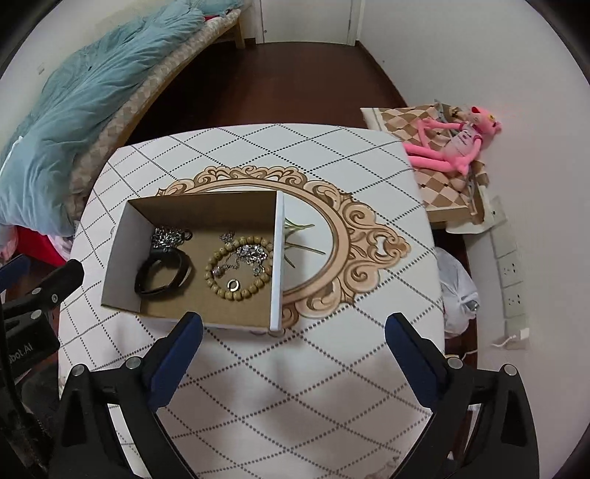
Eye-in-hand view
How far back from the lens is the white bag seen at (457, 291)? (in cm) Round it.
49 cm

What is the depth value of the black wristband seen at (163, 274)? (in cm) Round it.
24 cm

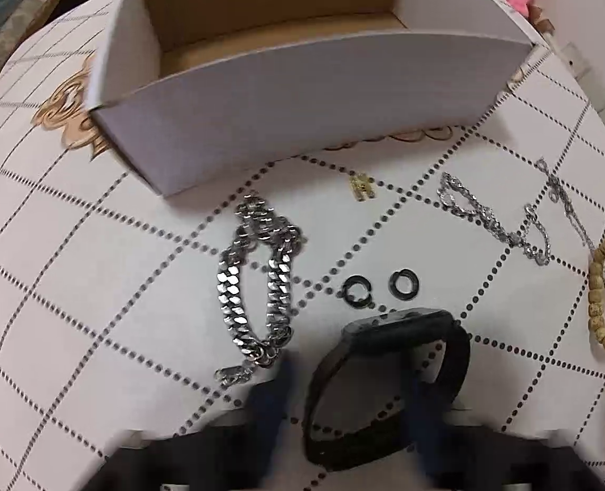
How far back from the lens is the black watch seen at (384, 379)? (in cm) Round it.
12 cm

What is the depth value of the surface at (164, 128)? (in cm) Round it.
11 cm

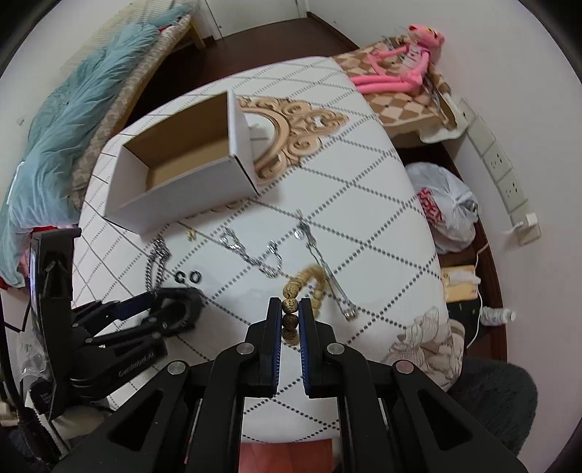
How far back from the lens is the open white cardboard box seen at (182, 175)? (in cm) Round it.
18 cm

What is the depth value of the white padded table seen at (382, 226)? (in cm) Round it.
20 cm

